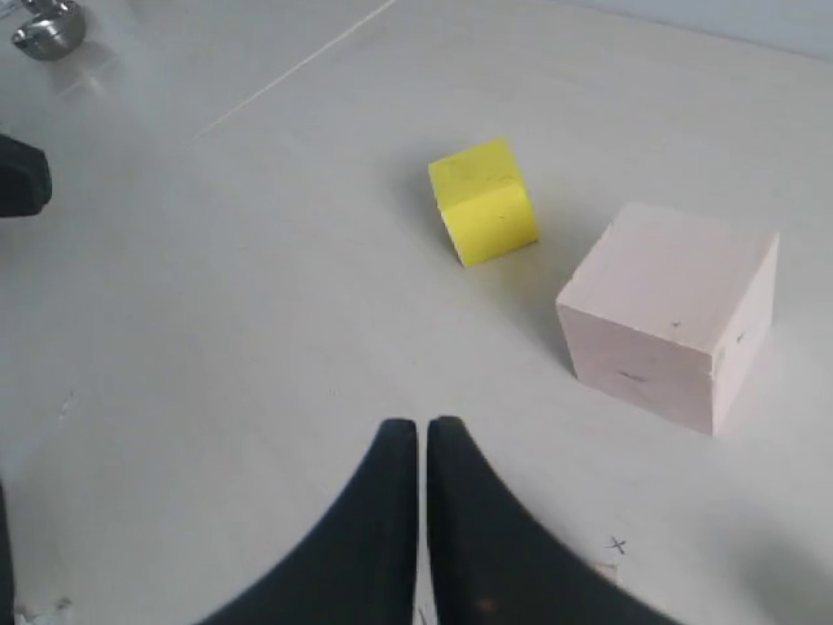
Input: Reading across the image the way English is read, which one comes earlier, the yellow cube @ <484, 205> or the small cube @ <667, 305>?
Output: the yellow cube
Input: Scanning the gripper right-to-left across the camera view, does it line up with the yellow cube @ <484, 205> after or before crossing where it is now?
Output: before
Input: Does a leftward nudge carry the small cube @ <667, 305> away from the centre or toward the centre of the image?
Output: toward the centre
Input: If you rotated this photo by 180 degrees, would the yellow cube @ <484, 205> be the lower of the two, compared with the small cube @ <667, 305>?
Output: yes
